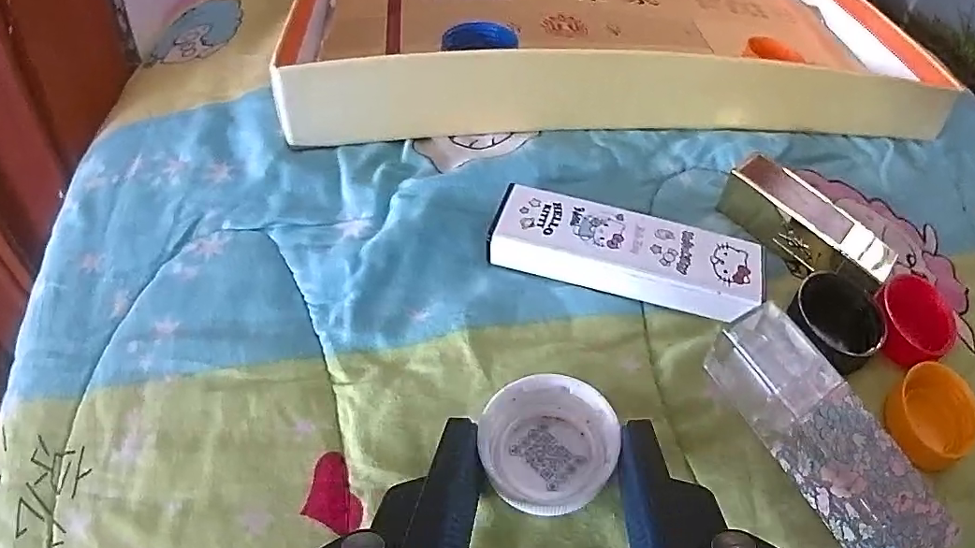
**What sign is the gold box at <808, 226>'s horizontal offset from centre if rightward counts as positive, positive or negative?**
Positive

**If a crop mistakenly cut the part of the gold box at <808, 226> out of the photo, which half was kept, right or left?**
Left

